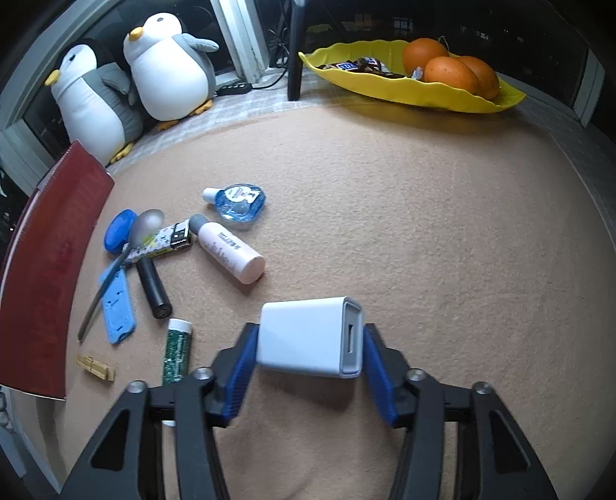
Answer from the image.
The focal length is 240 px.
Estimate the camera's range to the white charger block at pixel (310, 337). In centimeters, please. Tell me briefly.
10.0 centimeters, roughly.
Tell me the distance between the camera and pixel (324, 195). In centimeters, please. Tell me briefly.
About 16.8 centimeters.
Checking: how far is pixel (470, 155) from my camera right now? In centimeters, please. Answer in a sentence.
That's 16.9 centimeters.
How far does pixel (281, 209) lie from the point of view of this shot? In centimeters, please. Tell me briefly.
Maybe 16.9 centimeters.
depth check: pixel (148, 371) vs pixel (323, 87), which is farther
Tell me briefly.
pixel (323, 87)
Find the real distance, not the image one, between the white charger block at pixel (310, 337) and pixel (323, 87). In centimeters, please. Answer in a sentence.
It's about 31.8 centimeters.
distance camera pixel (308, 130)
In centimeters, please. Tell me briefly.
Roughly 20.8 centimeters from the viewpoint.
